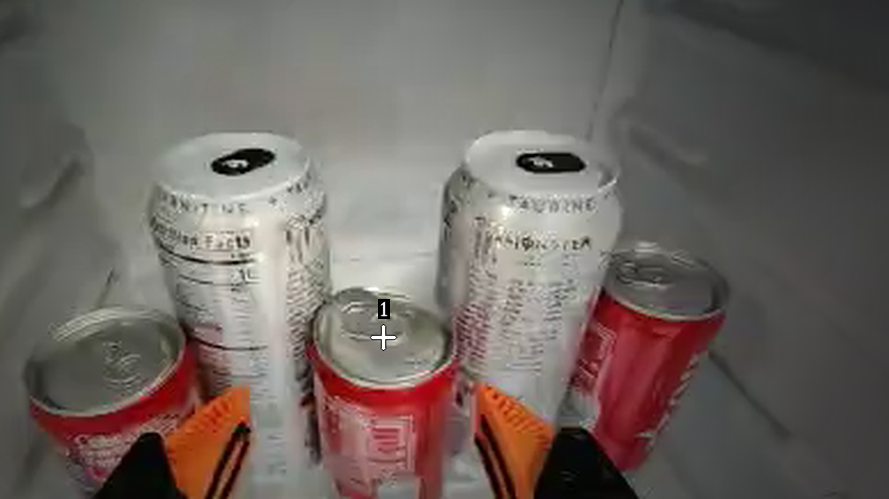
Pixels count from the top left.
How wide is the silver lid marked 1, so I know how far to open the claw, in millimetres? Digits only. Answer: 50
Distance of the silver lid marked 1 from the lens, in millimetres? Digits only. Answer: 202
